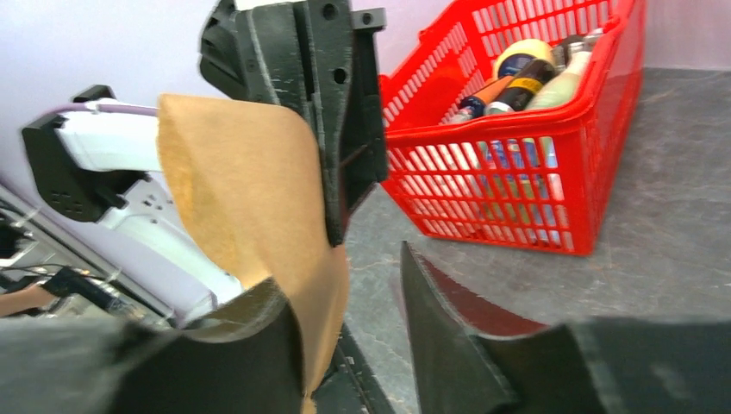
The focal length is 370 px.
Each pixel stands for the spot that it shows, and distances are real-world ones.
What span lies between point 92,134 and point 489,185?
418 millimetres

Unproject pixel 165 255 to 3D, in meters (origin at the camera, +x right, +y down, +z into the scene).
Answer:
(-0.247, 0.059, 0.459)

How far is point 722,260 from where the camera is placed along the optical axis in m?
0.385

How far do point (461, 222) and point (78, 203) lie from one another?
46.5cm

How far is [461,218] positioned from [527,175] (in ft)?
0.484

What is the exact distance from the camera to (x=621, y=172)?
528 mm

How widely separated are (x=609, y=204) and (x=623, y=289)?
137 millimetres

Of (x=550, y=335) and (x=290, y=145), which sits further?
(x=290, y=145)

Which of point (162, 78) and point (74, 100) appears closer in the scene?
point (74, 100)

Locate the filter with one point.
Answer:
(241, 190)

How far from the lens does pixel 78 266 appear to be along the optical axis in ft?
2.249

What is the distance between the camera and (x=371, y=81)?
0.706ft

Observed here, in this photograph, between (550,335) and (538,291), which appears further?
(538,291)

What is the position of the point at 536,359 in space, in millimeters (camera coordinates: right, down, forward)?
(19, 16, 40)

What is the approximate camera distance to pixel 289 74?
0.573ft

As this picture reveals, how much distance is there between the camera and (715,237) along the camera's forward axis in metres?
0.404

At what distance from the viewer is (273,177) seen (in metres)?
0.117

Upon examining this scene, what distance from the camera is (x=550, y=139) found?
1.113ft
